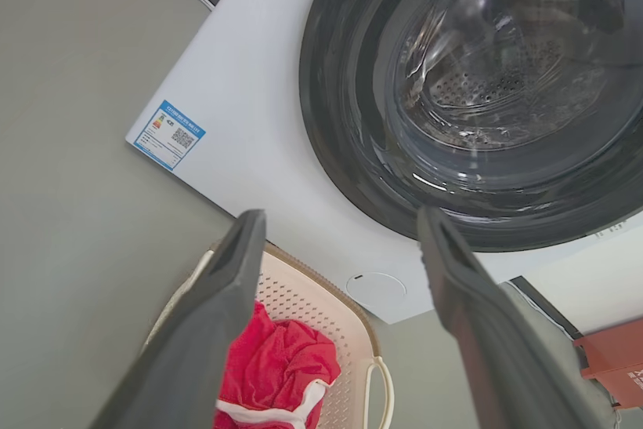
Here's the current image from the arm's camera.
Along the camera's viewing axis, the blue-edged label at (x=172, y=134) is 0.542 m out.
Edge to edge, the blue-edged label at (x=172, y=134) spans 0.067 m.
